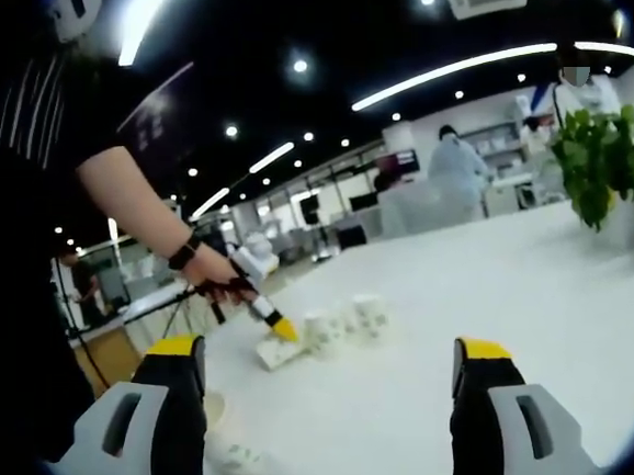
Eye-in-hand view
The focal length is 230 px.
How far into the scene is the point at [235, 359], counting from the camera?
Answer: 42.3 centimeters
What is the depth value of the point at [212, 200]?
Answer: 521.1 centimeters
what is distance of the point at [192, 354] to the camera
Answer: 8.2 centimeters
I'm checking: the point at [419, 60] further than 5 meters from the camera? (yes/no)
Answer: no
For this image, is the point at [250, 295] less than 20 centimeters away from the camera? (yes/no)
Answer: no
